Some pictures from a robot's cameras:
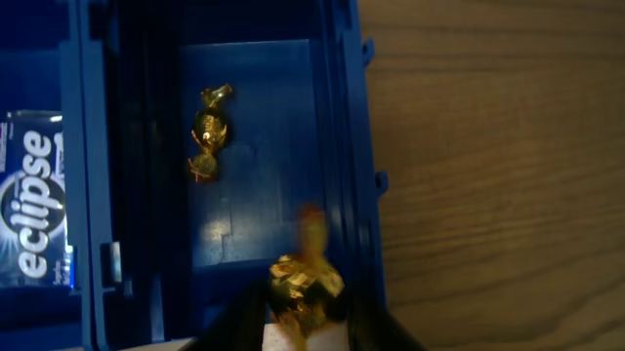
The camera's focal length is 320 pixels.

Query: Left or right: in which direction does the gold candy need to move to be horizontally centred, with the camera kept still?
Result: right
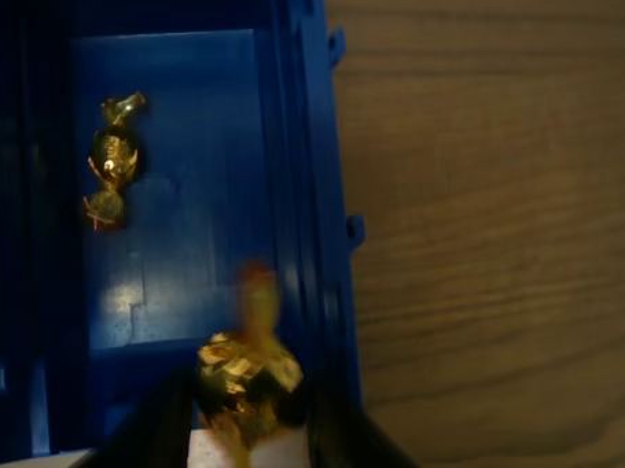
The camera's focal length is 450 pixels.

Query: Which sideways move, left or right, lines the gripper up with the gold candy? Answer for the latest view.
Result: left
